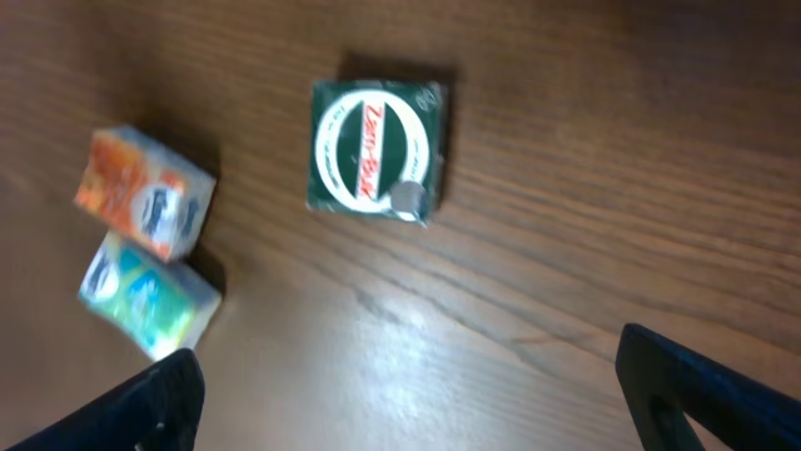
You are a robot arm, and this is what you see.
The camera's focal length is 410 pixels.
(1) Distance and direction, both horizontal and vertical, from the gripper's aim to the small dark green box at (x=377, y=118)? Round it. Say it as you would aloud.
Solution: Left: one centimetre; up: four centimetres
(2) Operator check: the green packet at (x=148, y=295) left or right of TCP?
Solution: Left
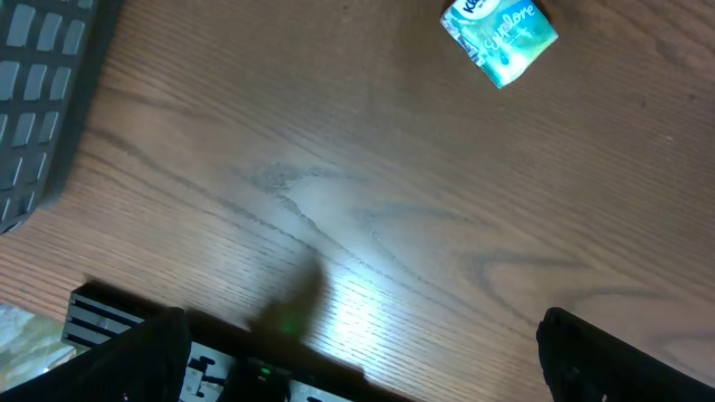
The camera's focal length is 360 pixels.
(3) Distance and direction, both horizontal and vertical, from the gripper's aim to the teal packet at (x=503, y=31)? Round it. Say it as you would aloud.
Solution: Right: eleven centimetres; up: seven centimetres
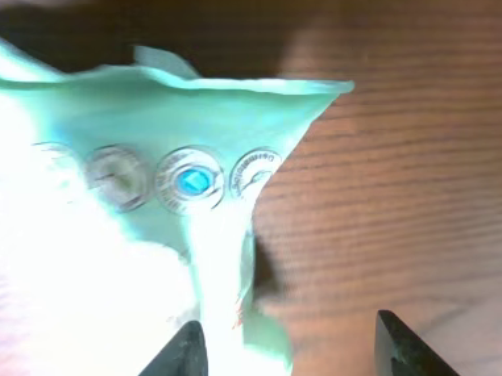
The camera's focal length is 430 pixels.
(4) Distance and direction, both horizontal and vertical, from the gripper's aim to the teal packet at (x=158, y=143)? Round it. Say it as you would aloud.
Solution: Left: three centimetres; up: four centimetres
